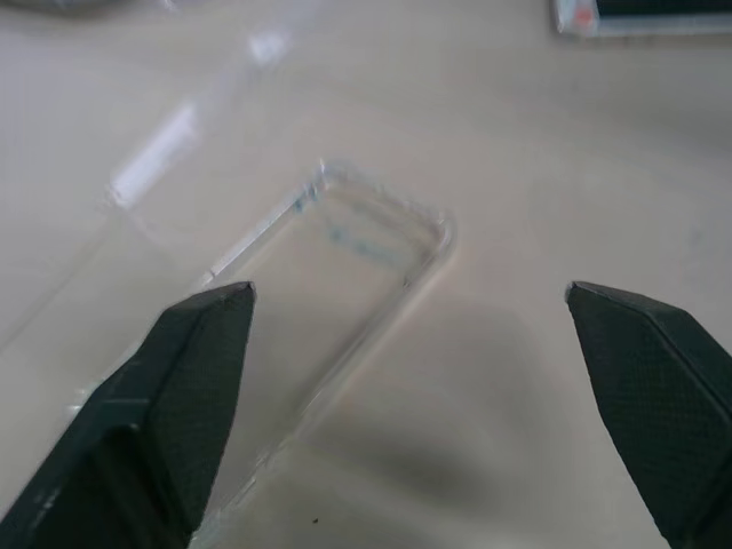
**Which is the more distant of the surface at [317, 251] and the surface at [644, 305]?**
the surface at [317, 251]

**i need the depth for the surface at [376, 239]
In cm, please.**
15.2 cm

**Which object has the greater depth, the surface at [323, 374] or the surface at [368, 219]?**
the surface at [368, 219]

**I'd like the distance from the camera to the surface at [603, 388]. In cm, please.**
8.6 cm

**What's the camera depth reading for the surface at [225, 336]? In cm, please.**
8.3 cm

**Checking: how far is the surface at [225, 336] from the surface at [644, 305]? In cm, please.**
7.4 cm

